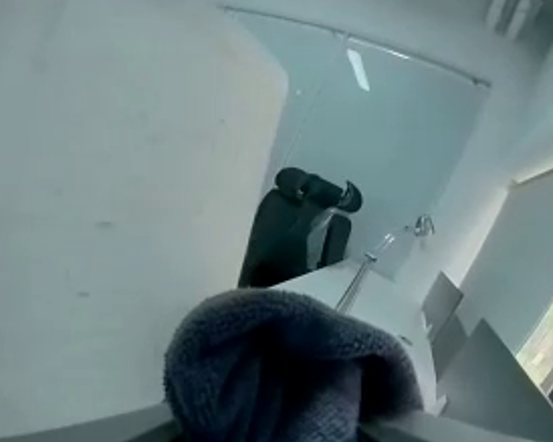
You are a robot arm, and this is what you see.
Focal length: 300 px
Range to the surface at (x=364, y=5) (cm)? 231.8 cm
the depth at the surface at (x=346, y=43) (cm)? 240.0 cm
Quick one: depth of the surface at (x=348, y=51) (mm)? 2393 mm
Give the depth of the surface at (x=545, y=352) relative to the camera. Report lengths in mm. 696 mm
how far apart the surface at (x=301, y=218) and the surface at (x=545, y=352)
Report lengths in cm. 136.0 cm
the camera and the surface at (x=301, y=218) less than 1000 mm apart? no
